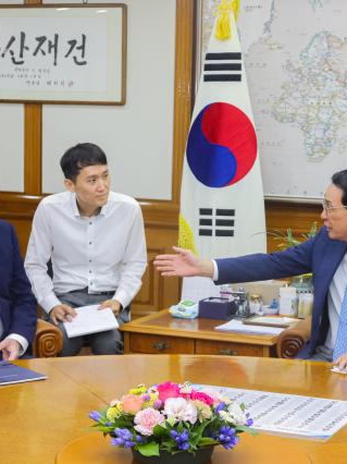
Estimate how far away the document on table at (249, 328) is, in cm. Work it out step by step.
Opposite edges: (220, 324), (284, 330)
Actual size ≈ 27.3 cm
Size in the image = sqrt((284 - 220)^2 + (330 - 324)^2) = 64 px
Focal length ≈ 890 px
Distance from the camera = focal length * actual size / size in the image = 890 * 27.3 / 64 = 379.6 cm
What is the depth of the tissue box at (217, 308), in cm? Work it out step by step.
Opposite edges: (198, 307), (236, 309)
Actual size ≈ 17.8 cm
Size in the image = sqrt((236 - 198)^2 + (309 - 307)^2) = 38 px
Distance from the camera = focal length * actual size / size in the image = 890 * 17.8 / 38 = 416.9 cm
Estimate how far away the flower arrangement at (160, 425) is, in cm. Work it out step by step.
Opposite edges: (94, 426), (249, 414)
Actual size ≈ 30.5 cm
Size in the image = sqrt((249 - 94)^2 + (426 - 414)^2) = 155 px
Distance from the camera = focal length * actual size / size in the image = 890 * 30.5 / 155 = 175.1 cm
